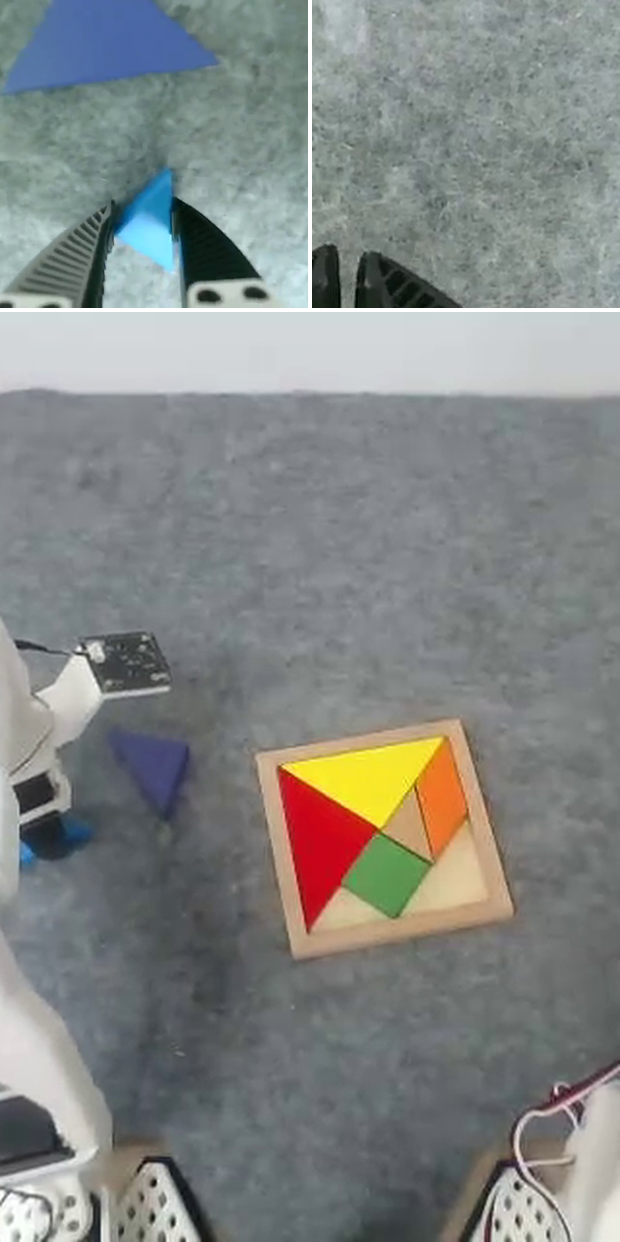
(1) Estimate the distance from the camera to the spot at pixel (379, 77). No need to be exact. Answer in a sentence.
Solution: The camera is 16 centimeters from the spot at pixel (379, 77).
(2) Depth comparison between the spot at pixel (459, 148) and the spot at pixel (444, 304): which is farther? Answer in a sentence.
Solution: The spot at pixel (459, 148) is farther.
(3) From this vantage point, how far off is the spot at pixel (398, 77)? No need to be exact. Answer in a sentence.
Solution: I'd estimate 16 centimeters.
(4) For this image, determine the depth of the spot at pixel (340, 188). No need to be exact. Answer in a sentence.
Solution: That's 15 centimeters.
(5) what is distance of the spot at pixel (345, 104) to the camera
No need to be exact. Tell me briefly.
Solution: Somewhere near 15 centimeters.
(6) i need the depth for the spot at pixel (397, 14)
No need to be exact. Tell me briefly.
Solution: Looks like 16 centimeters.
